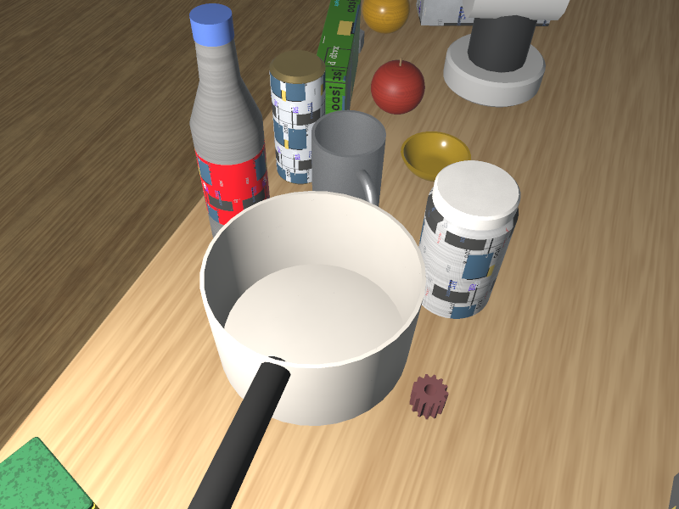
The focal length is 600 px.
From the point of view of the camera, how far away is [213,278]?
0.482 m

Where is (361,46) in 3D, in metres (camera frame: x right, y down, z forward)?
(0.029, -0.283, 0.821)

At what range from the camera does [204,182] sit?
529 mm

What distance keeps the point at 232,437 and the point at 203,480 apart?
0.097ft

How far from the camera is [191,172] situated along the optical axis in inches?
77.61

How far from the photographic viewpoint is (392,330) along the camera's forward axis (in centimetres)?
53.1

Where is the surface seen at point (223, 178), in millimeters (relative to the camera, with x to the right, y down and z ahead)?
(-98, -64, 512)

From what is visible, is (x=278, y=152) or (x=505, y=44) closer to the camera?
(x=278, y=152)

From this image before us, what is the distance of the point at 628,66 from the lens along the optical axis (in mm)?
818

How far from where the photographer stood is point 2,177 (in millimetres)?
1935

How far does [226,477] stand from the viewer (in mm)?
339

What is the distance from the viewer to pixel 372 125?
563 millimetres

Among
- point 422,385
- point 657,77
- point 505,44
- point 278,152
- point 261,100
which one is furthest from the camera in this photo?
point 261,100

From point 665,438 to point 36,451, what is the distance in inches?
18.66

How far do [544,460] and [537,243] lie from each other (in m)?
0.226

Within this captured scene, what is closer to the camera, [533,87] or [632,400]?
[632,400]

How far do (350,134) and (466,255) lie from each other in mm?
184
